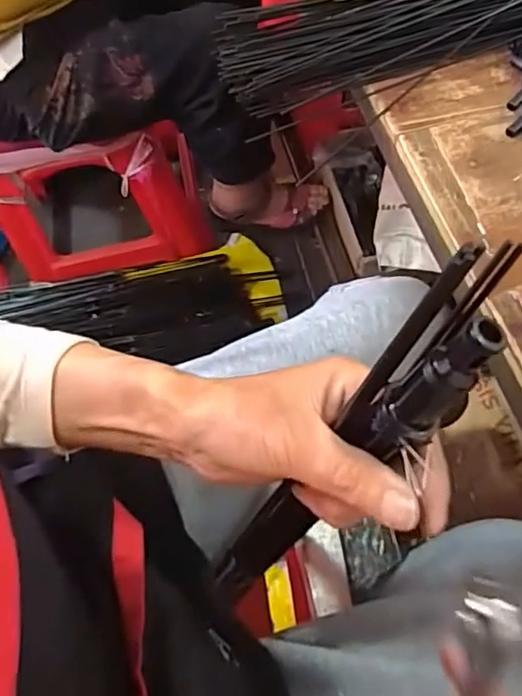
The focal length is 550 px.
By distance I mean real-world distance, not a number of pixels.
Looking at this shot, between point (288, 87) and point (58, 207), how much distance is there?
1061 millimetres

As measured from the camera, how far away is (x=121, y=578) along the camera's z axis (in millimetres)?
421

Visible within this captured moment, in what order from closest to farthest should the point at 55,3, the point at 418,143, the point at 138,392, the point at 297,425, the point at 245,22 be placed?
1. the point at 297,425
2. the point at 138,392
3. the point at 418,143
4. the point at 245,22
5. the point at 55,3

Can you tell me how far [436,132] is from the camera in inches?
17.27

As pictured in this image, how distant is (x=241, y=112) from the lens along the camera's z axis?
70.6 centimetres

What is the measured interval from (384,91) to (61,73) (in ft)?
1.548

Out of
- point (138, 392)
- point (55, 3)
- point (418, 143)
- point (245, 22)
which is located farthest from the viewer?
point (55, 3)

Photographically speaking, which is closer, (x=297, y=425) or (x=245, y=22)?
(x=297, y=425)

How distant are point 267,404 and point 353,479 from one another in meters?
0.055

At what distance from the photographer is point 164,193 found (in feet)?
3.549

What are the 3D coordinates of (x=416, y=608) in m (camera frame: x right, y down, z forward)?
(0.112, 0.165, 0.447)

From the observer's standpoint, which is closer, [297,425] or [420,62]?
[297,425]

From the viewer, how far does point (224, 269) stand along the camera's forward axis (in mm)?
1186

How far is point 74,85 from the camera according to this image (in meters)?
0.692

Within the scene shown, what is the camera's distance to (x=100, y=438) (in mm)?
351

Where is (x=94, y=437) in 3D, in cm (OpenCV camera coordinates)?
(-9.3, 4.1, 35.3)

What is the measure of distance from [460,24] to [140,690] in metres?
0.556

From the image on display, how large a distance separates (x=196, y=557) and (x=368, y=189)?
794 mm

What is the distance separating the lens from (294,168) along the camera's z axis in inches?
41.99

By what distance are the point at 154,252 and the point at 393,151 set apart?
775 mm

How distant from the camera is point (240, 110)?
703 mm

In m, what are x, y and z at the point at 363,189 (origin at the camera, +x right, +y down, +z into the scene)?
(0.209, -0.327, 1.048)

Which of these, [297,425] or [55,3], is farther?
[55,3]
